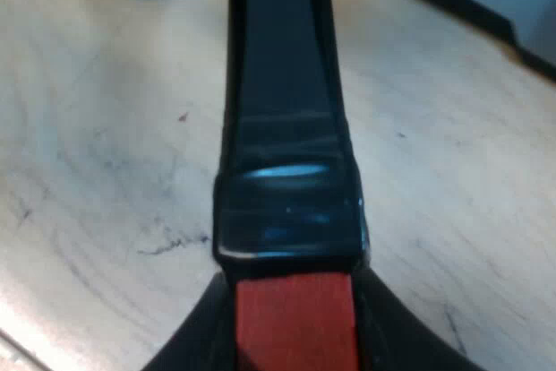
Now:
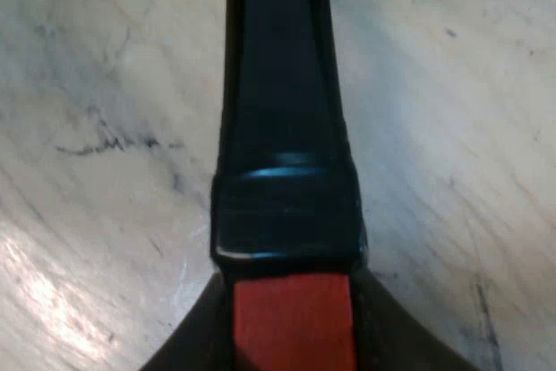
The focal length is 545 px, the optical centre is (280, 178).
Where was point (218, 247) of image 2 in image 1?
on the gripper
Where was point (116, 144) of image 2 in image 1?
[180, 243]
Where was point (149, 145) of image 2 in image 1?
[203, 241]
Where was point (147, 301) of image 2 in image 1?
hidden
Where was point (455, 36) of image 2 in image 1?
[404, 137]
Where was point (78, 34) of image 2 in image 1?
[138, 165]
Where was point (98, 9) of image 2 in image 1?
[149, 144]
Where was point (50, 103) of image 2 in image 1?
[126, 219]
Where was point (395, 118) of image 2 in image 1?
[373, 200]
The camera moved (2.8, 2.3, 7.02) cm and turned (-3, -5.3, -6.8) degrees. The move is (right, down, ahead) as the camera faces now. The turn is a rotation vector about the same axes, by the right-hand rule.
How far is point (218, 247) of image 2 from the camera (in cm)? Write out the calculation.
Match in image 1: it moves with the camera, so can't triangulate
Estimated depth ≈ 8.7 cm
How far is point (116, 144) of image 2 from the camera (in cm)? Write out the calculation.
Match in image 1: (180, 243)
Lens distortion: small
Without the rotation = (180, 243) rotated by (3, 5.3, 6.8) degrees = (226, 204)
Disparity in x = 226 − 116 = 110 px
Pixels from centre = 226 − 280 = -54 px
Depth = (focal length × move right − pixels from centre × move ahead) / disparity = (545 × 2.8 − (-54) × 7.02) / 110 = (1526 − (-379.08)) / 110 = 1905.08 / 110 = 17.3 cm
